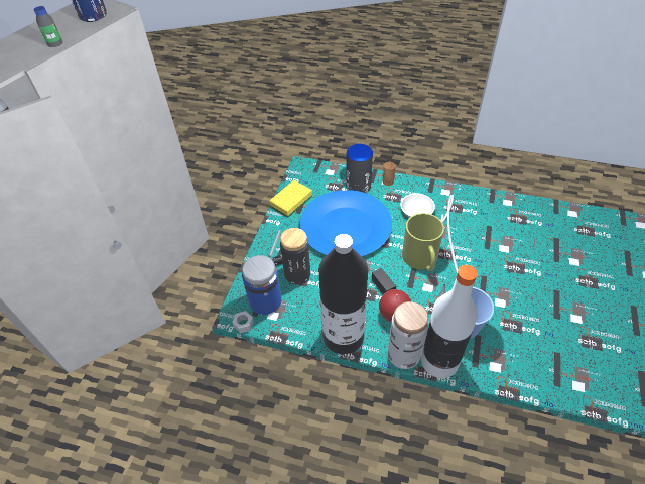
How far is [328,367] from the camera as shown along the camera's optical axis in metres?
2.056

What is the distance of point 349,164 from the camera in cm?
129.1

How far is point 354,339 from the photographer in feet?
3.361

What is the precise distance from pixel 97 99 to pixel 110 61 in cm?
12.8

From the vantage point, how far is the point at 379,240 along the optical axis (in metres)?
1.235

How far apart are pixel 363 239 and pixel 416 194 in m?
0.193

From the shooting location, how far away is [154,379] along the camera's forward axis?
2.046 m

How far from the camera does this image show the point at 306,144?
2944mm

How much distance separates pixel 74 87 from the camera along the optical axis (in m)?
1.565

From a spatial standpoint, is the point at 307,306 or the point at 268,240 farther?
the point at 268,240

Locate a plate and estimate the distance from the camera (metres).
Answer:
[347,219], 1.297 metres

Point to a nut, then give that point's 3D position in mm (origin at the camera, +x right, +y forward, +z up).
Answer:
[240, 318], at (-178, 1114, -165)

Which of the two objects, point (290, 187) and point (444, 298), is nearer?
point (444, 298)

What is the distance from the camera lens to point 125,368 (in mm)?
2081

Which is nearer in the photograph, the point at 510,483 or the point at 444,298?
the point at 444,298

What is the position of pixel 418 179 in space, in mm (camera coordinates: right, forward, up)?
(259, 1386, 167)

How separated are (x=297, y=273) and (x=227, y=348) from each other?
110.5cm

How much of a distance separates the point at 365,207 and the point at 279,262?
0.901 feet

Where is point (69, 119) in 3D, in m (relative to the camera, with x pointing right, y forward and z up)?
(-0.786, 1.596, 0.380)

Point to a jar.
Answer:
(295, 255)
